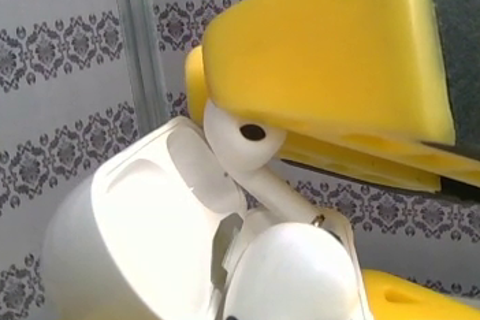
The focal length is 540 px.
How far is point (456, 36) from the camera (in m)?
0.076
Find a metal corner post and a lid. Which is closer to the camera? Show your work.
Metal corner post: pixel (156, 111), depth ≈ 82.4 cm
Lid: pixel (162, 196), depth ≈ 6.9 cm
Depths: 6.9 < 82.4
Closer: lid
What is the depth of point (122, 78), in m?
0.790
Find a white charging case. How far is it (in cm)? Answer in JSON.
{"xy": [129, 240], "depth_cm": 5.7}
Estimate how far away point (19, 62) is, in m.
0.631
